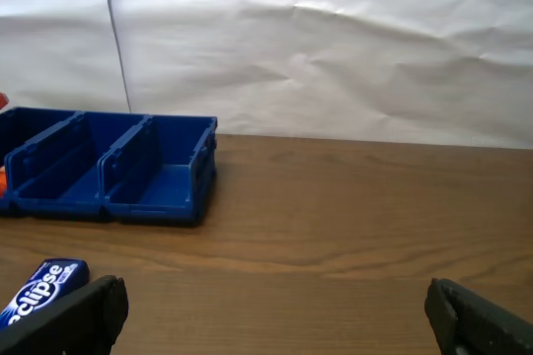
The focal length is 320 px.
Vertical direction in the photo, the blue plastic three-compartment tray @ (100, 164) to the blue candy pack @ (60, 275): down.
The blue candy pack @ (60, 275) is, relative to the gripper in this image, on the left.
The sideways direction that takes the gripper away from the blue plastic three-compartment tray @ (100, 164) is right.
